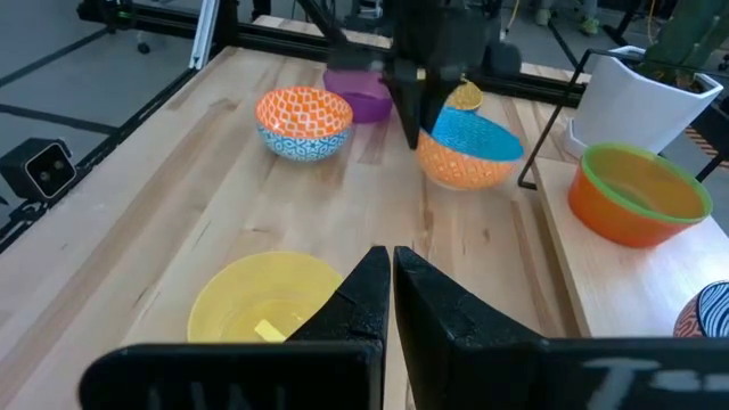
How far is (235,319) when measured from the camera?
0.988 feet

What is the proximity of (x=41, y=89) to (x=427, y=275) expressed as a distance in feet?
8.97

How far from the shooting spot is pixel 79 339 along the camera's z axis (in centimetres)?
27.7

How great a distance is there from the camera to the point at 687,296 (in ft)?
1.07

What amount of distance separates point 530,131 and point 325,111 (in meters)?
0.33

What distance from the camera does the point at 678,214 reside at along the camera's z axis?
1.216 ft

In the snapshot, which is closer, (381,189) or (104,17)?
(381,189)

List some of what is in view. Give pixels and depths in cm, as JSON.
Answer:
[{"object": "bowl", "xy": [469, 145], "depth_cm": 48.1}]

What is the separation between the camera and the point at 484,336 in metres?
0.06

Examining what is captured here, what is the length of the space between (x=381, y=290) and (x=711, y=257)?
45.0 centimetres

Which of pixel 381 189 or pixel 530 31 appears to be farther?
pixel 530 31

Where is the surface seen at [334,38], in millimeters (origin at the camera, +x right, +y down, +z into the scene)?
(-49, -301, 665)

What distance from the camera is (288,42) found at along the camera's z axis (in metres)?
0.69

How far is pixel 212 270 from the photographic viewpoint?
335 mm

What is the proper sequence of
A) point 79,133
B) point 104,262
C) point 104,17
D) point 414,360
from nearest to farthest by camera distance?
1. point 414,360
2. point 104,262
3. point 104,17
4. point 79,133

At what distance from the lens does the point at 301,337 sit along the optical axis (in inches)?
2.39

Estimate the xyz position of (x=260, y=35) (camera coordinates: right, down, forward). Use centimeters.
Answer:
(-19.1, -32.0, 69.6)

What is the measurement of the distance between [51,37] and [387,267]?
11.179 feet
